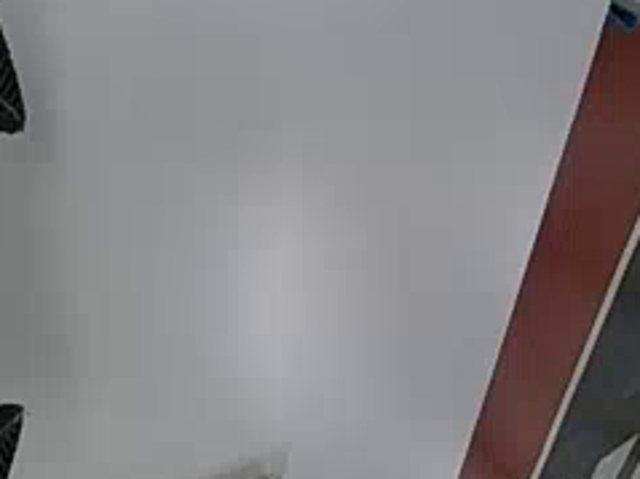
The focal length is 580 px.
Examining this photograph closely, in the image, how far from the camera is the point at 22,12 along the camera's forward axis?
0.199 m

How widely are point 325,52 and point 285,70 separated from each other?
25mm

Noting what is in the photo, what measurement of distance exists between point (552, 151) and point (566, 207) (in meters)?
2.033

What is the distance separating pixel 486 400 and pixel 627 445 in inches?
90.22

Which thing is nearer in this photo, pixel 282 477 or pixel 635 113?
pixel 282 477

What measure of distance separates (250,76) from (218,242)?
0.084 m

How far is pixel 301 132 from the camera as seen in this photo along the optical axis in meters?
0.304

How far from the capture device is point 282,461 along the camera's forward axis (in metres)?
0.411

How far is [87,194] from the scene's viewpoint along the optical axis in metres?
0.241

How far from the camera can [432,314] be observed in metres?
0.454

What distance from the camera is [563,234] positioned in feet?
7.944

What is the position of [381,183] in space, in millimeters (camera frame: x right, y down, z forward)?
(35, -34, 359)

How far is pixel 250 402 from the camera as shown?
1.191 ft

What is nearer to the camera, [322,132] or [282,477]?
[322,132]

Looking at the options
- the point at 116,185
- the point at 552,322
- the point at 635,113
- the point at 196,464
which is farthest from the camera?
the point at 552,322

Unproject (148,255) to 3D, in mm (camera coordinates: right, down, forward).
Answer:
(-83, 8, 273)

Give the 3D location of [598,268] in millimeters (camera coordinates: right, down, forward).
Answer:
(1241, 137, 2773)

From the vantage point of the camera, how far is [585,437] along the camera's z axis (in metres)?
3.563

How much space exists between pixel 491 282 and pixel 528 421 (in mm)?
2820

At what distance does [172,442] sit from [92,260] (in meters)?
0.138

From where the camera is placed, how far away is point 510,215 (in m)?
0.467

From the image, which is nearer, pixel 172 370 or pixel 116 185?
pixel 116 185

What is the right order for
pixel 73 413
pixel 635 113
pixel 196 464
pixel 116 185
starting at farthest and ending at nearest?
pixel 635 113 > pixel 196 464 > pixel 73 413 > pixel 116 185
